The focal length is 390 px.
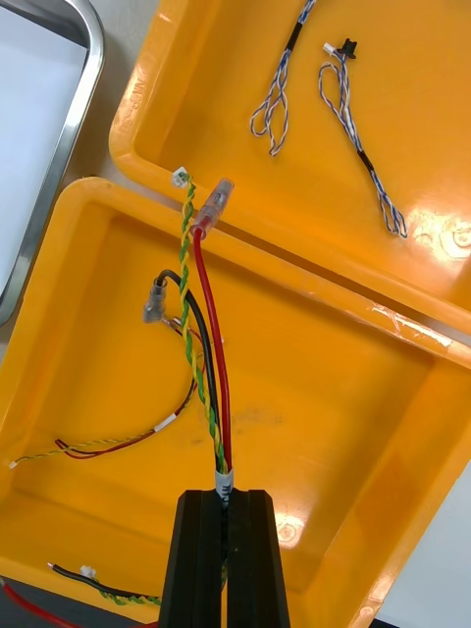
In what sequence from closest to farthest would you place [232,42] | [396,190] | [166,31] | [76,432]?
[166,31]
[232,42]
[396,190]
[76,432]

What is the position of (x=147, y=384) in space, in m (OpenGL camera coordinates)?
(-0.069, -0.061, -0.337)

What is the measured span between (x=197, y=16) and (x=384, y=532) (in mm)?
415

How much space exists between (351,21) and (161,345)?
0.291 m

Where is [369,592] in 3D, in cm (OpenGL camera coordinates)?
(11.5, -22.6, -31.0)

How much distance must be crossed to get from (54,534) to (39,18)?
0.410 metres

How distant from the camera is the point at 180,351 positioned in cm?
33.2

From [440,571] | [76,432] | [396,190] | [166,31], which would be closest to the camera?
[166,31]

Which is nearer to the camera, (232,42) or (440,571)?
(232,42)

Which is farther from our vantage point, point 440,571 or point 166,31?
point 440,571

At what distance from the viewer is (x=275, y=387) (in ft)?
1.122

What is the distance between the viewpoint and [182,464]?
353 mm

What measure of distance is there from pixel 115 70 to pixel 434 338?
1.005 ft

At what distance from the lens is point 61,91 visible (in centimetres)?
28.8

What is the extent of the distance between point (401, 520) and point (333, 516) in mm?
81

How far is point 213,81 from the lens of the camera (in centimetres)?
29.1

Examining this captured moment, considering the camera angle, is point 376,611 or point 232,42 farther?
point 376,611

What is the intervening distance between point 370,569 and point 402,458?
0.094 metres

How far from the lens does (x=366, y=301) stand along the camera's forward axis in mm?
263

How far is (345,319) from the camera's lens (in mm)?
333

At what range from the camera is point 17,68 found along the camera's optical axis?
0.932ft

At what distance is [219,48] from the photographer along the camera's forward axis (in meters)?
0.287

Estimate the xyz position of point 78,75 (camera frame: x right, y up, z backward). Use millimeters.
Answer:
(-111, 178, -286)
